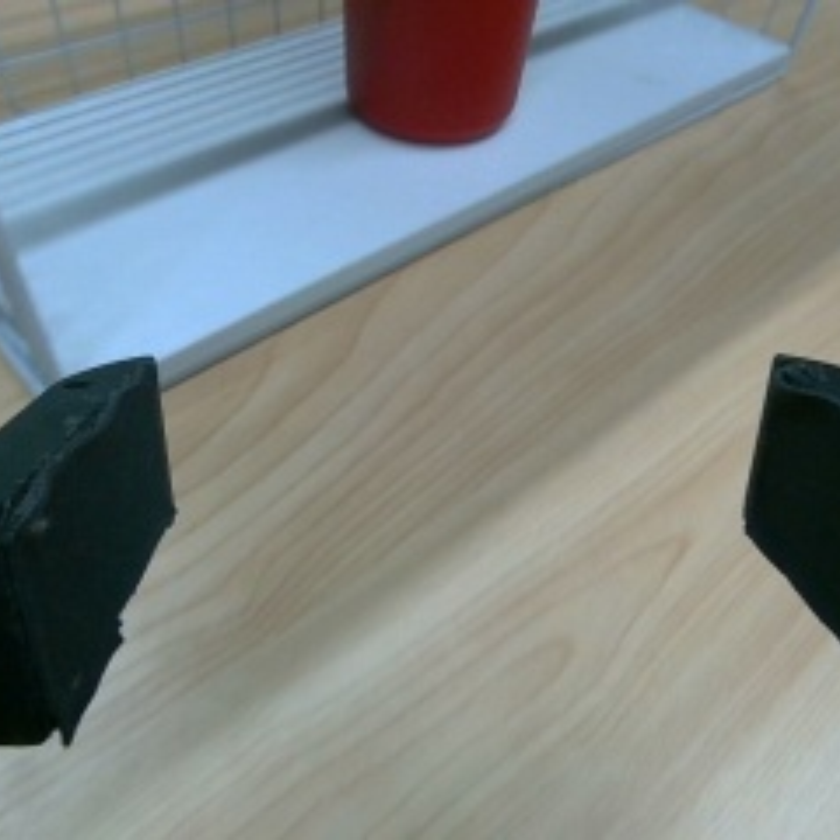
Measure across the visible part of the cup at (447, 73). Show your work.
True size ~ 7.0 cm
Edge pixels: (348, 73), (519, 73)
Apparent size = 519 - 348 = 171 px
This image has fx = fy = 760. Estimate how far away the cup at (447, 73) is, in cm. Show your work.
Distance = focal length * true size / apparent size = 760 * 7.0 / 171 = 31.1 cm
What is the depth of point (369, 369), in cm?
25.2
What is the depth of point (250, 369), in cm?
24.8
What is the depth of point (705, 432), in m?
0.246
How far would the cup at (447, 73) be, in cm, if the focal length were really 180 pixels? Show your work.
Distance = focal length * true size / apparent size = 180 * 7.0 / 171 = 7.4 cm
